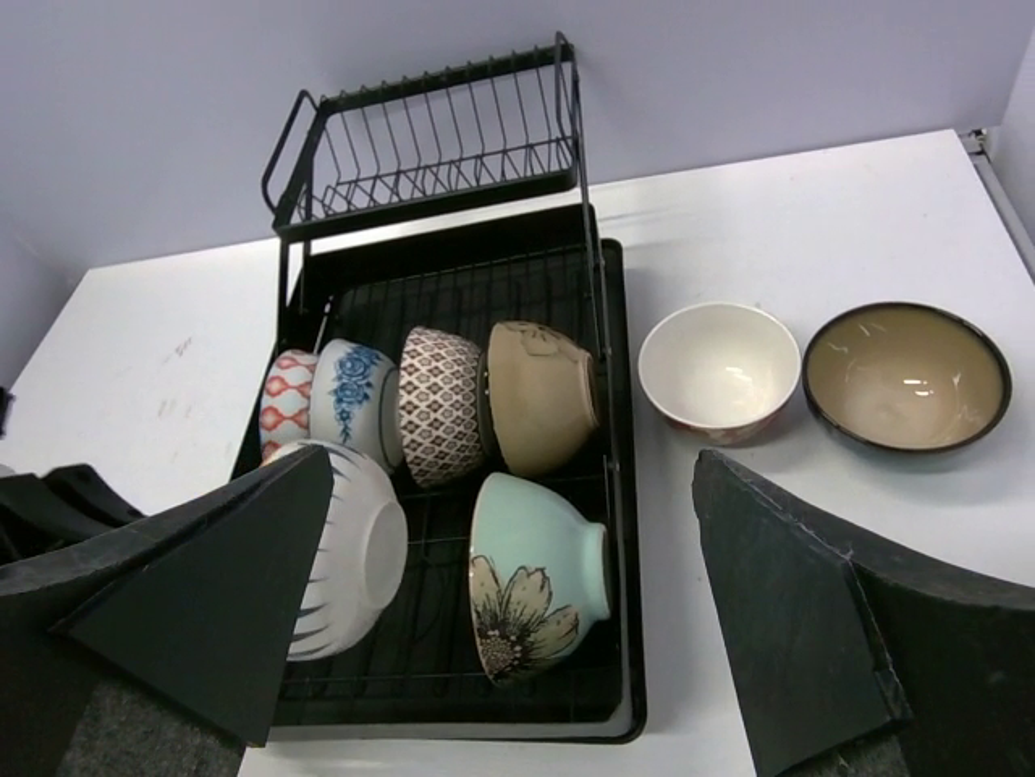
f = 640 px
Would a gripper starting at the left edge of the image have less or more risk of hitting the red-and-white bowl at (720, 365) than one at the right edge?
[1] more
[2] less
2
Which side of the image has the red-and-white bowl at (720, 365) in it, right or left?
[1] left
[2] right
2
